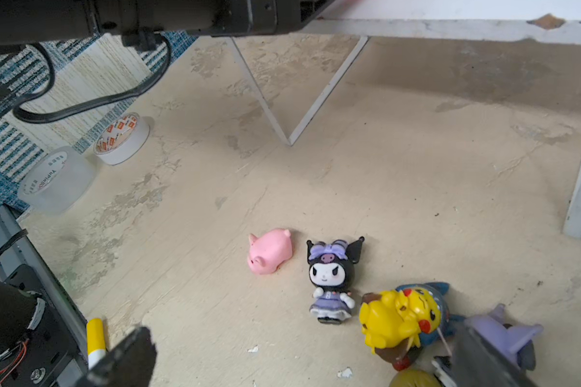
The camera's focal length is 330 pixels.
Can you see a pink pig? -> yes
